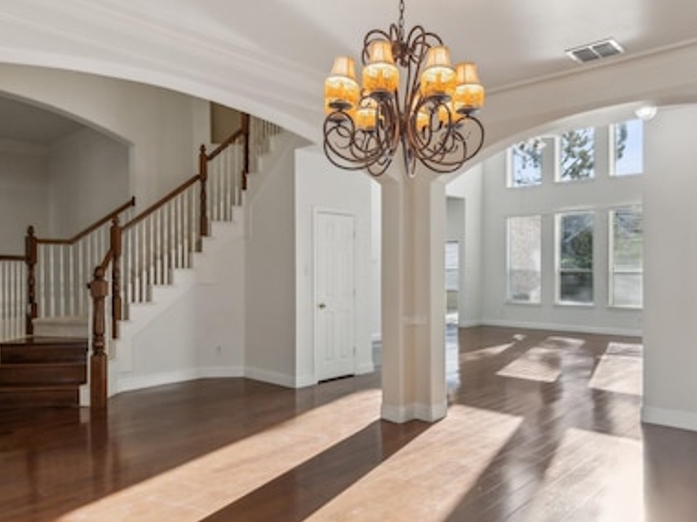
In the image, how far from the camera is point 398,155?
4.92m

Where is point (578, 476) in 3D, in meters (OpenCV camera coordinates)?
(1.62, 1.52, 3.59)

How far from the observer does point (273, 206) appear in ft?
23.3

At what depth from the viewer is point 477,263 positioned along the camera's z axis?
12.8 metres

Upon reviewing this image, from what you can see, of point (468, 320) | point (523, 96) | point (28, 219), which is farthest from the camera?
point (468, 320)

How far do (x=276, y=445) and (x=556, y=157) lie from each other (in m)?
9.51

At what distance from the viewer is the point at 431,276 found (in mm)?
5070

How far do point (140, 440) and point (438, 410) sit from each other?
2.65 m

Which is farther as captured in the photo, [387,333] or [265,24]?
[387,333]

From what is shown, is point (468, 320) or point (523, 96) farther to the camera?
point (468, 320)

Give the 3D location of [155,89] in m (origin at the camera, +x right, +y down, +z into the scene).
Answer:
(-2.63, -2.38, 7.92)

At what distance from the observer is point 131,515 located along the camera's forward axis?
337 centimetres

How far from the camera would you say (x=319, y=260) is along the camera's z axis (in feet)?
22.7

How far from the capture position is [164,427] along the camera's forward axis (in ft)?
17.0

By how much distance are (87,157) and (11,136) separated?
1.37 meters

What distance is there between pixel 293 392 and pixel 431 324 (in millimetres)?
2175

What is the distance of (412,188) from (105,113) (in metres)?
4.41

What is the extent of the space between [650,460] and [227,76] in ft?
13.9

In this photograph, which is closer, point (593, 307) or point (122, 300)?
point (122, 300)

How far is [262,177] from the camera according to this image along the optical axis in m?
7.33

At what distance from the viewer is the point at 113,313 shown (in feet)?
21.7

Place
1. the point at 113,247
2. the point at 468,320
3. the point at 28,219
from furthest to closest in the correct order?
1. the point at 468,320
2. the point at 28,219
3. the point at 113,247

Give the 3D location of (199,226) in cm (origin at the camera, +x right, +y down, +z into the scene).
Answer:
(-192, -44, 744)
